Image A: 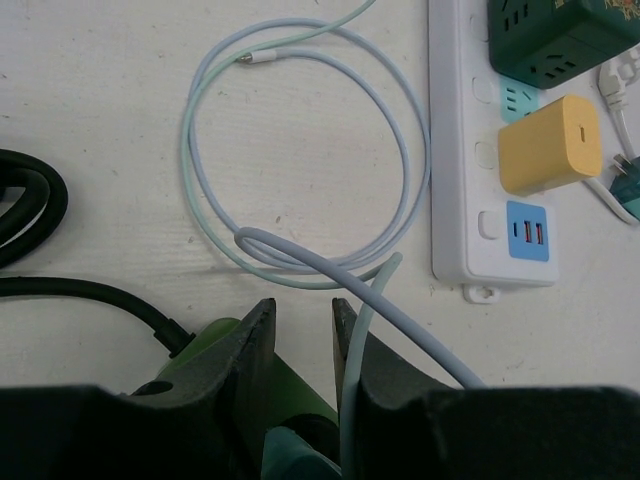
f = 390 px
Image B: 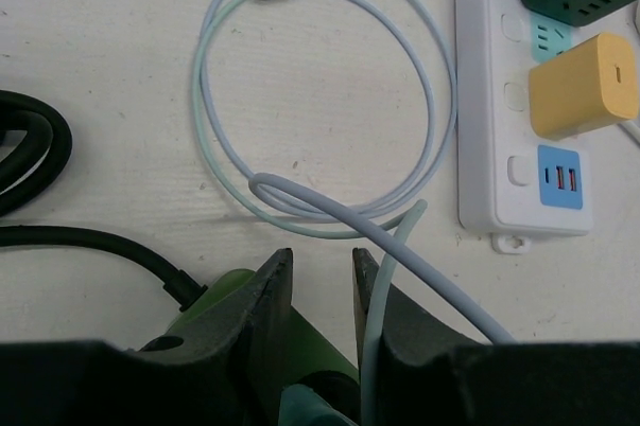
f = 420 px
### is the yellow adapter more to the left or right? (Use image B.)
Right

